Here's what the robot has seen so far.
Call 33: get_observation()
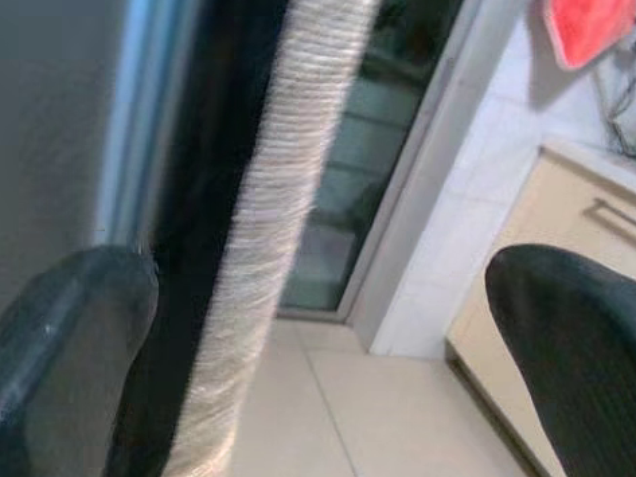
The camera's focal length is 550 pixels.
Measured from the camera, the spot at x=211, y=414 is 5.1 in away.
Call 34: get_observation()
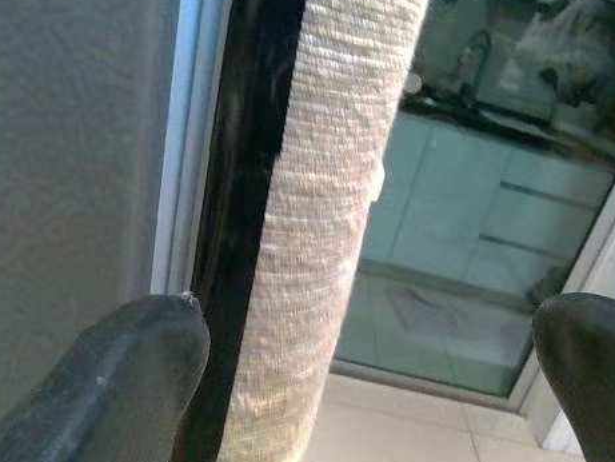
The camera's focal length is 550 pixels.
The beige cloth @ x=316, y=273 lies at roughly 4.0 in from the camera.
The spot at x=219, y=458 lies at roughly 4.6 in from the camera.
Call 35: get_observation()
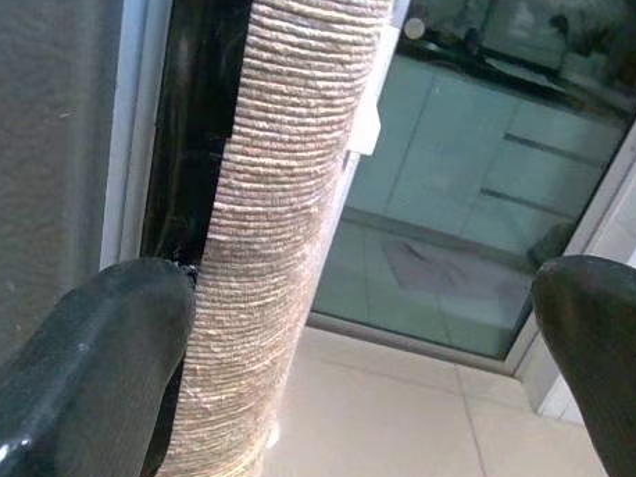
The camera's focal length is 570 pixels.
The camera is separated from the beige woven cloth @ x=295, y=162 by 3.7 in.
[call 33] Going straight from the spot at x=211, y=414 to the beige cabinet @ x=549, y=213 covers 45.8 in.
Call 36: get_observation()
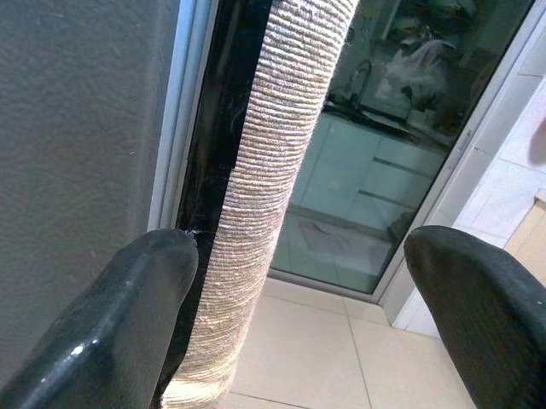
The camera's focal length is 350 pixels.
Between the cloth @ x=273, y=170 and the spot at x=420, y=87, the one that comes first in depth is the cloth @ x=273, y=170.
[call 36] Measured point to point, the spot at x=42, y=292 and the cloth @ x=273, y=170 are 3.8 in apart.
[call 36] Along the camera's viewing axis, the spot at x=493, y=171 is 40.8 in out.
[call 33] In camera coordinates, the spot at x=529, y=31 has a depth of 41.5 in.
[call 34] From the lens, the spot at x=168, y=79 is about 3.8 in away.
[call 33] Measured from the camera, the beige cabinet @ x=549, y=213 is 46.1 in away.
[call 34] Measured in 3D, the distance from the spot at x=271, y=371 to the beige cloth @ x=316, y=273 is 0.9 in.
